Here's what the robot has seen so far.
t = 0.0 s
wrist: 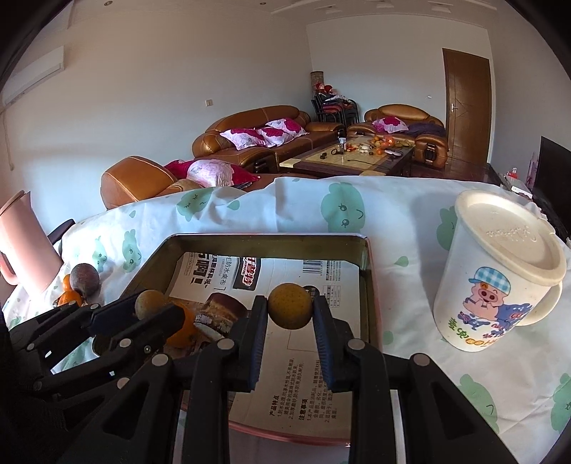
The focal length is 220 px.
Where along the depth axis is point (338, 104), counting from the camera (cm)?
316.7 cm.

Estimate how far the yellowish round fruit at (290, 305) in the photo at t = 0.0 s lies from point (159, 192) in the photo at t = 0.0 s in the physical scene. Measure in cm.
118.0 cm.

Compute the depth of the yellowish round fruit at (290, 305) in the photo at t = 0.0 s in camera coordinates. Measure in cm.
11.2 cm.

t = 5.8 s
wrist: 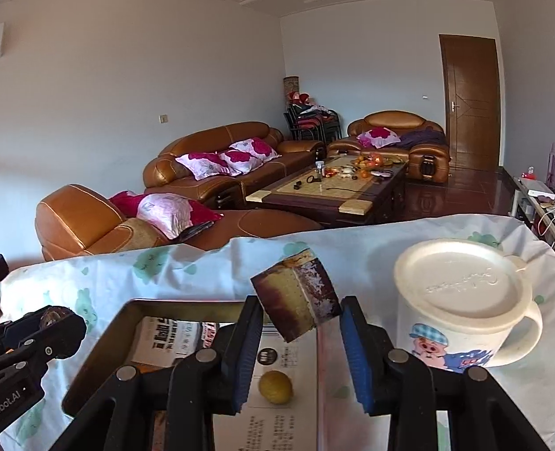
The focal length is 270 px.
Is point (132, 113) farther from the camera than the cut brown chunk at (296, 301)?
Yes.

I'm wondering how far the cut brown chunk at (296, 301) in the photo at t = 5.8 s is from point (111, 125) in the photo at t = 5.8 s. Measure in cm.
275.8 cm.

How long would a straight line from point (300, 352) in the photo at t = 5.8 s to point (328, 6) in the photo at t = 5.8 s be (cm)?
494.1 cm.

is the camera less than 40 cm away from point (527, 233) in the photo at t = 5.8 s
Yes.

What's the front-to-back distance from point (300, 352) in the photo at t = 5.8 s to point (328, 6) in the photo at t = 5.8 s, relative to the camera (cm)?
313.8 cm.

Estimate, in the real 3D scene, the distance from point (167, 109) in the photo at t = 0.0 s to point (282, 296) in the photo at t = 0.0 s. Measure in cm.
273.3 cm.

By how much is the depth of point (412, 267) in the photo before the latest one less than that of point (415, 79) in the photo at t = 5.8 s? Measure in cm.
307.4 cm.

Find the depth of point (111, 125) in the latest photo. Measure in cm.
212.1 cm.

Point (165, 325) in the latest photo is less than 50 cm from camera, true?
Yes.

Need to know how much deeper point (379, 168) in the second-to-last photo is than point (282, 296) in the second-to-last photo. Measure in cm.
120.7 cm.

